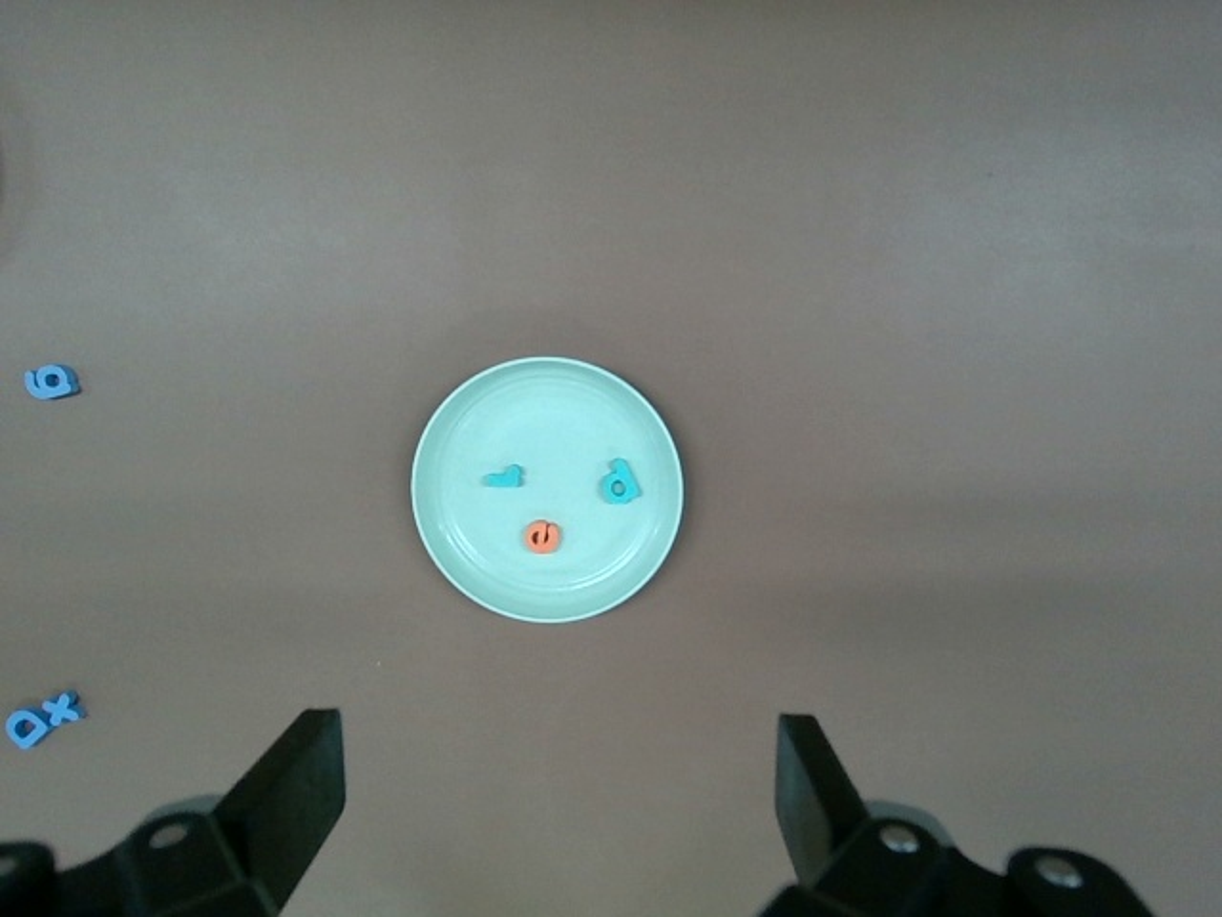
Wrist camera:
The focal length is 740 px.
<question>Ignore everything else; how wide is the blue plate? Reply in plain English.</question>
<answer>Around 19.9 cm across.</answer>
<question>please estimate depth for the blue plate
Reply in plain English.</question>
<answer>About 55.4 cm.</answer>
